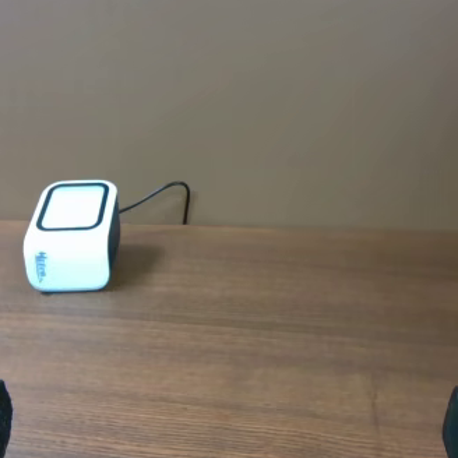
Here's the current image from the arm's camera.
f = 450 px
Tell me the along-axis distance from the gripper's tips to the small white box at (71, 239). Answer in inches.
14.0 in
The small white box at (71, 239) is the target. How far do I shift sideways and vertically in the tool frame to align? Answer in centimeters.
16.5 cm to the left, then 12.4 cm down
